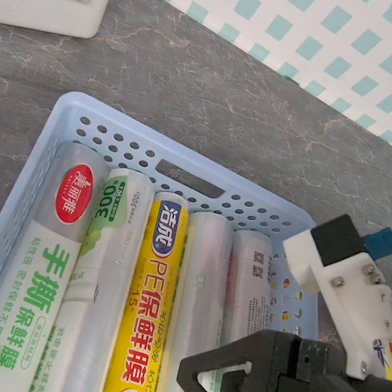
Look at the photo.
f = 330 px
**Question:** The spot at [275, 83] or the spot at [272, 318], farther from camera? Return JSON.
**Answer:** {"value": "spot at [275, 83]"}

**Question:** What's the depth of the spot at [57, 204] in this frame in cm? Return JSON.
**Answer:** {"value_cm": 24.0}

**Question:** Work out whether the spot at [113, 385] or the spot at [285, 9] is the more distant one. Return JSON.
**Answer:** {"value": "spot at [285, 9]"}

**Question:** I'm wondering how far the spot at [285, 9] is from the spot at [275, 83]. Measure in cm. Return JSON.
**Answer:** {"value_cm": 9.6}

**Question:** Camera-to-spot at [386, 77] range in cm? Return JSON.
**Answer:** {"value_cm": 59.1}

